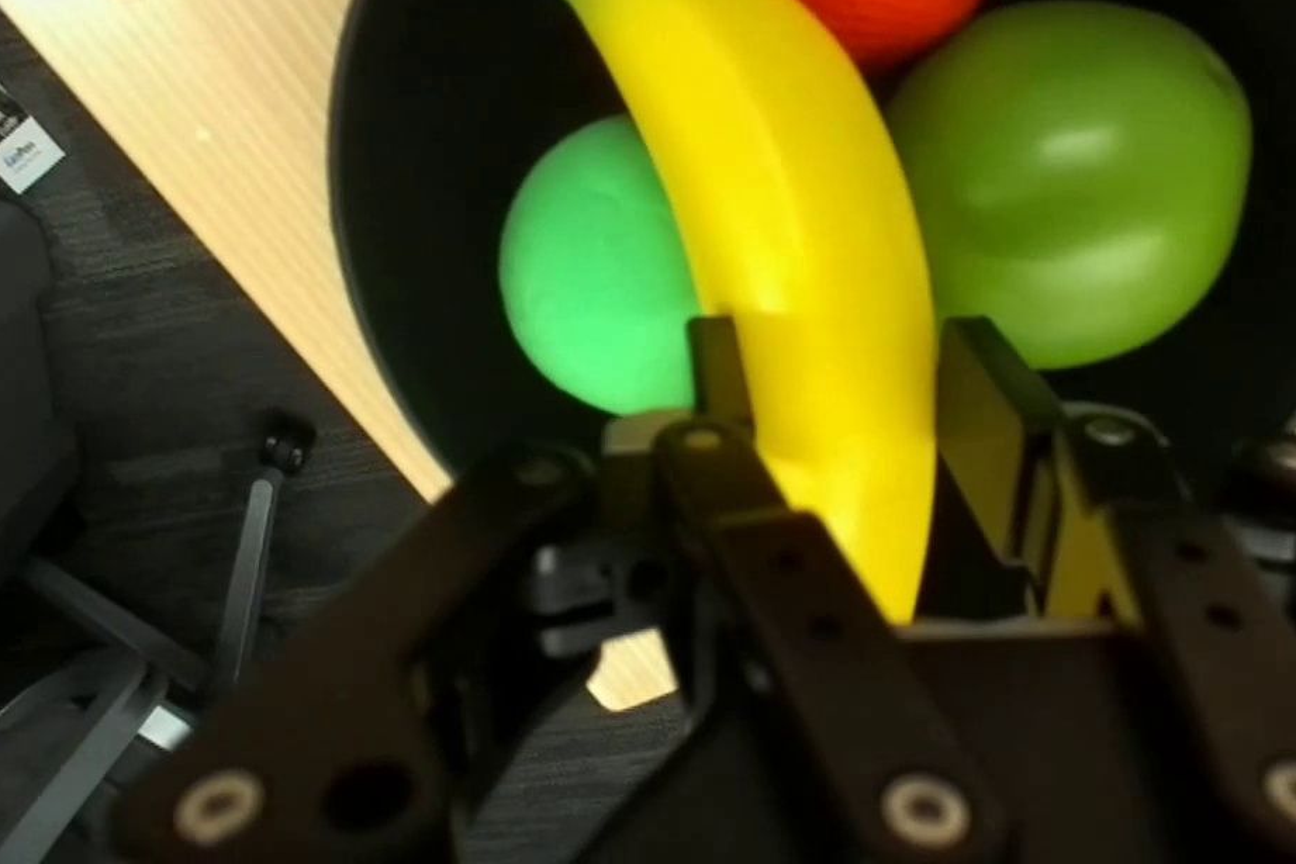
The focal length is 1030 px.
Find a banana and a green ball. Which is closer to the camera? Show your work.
Banana: pixel (738, 78), depth ≈ 15.8 cm
Green ball: pixel (1068, 116), depth ≈ 18.7 cm
Depths: 15.8 < 18.7
Answer: banana
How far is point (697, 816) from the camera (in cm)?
7.8
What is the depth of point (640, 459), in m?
0.127
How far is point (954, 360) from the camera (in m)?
0.160
